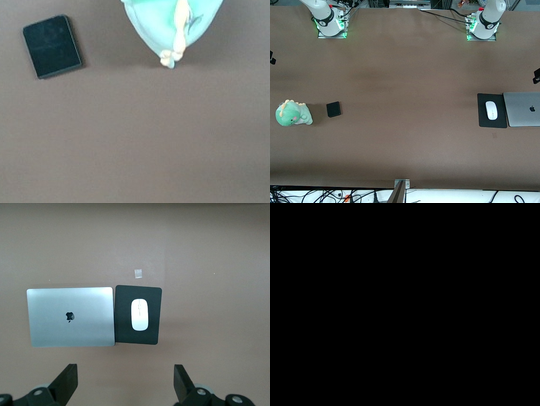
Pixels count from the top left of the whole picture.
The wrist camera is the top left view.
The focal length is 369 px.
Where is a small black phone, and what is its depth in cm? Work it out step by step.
Pixel: (51, 46)
Edges: (44, 20), (62, 74)
Apparent size = sqrt((62 - 44)^2 + (74 - 20)^2) = 57 px
Physical size ≈ 8.6 cm
Distance = focal length * physical size / apparent size = 369 * 8.6 / 57 = 55.7 cm
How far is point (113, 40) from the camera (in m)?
0.567
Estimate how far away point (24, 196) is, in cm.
61.9
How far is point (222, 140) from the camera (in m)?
0.577
